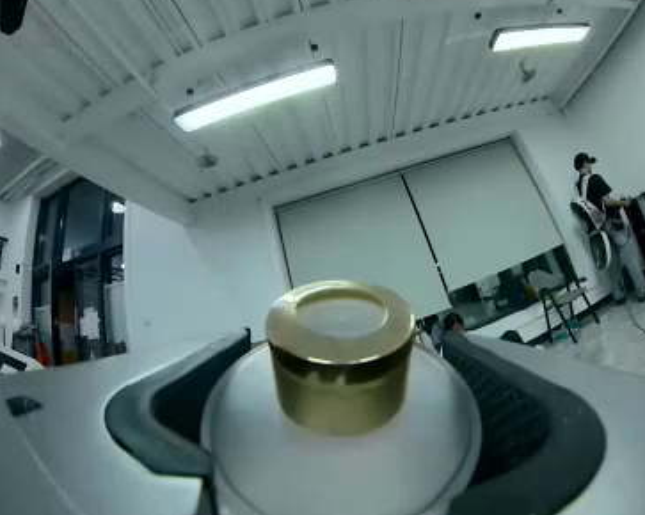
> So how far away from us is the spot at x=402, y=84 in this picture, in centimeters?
213.8
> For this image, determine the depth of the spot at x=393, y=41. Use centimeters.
162.9
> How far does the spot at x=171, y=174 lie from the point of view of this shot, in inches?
107.7
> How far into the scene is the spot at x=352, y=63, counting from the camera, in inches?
70.8
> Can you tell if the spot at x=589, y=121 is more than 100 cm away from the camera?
yes
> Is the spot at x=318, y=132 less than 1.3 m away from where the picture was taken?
no
